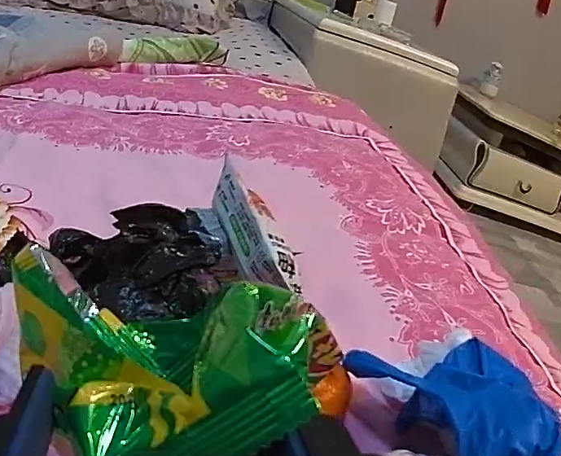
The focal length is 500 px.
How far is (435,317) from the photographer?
1.146 ft

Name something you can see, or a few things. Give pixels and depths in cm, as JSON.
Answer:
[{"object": "black plastic bag", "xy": [145, 259], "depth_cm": 24.8}, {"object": "blue glove", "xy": [479, 414], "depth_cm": 19.5}, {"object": "green snack wrapper", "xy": [177, 405], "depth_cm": 9.0}]

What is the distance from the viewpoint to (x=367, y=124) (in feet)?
2.426

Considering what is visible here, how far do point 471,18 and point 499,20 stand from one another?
191 mm

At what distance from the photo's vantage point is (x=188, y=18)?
1.455 m

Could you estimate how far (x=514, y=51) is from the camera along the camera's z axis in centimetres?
251.5

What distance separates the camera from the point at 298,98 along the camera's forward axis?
29.82 inches

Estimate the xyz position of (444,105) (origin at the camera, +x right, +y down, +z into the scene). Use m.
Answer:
(0.492, -0.350, 1.379)

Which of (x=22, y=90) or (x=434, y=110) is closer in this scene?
(x=22, y=90)

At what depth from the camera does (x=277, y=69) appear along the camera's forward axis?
3.824 feet

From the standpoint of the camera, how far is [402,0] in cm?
231.4

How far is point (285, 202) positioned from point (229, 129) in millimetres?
176

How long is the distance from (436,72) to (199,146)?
1.056m

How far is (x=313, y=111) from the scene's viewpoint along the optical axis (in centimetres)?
72.2

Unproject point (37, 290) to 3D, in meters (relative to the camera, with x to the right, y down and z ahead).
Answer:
(-0.057, 0.015, 0.109)

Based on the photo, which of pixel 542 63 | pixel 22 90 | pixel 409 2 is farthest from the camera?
pixel 542 63

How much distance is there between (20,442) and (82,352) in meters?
0.029

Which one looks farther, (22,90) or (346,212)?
(22,90)
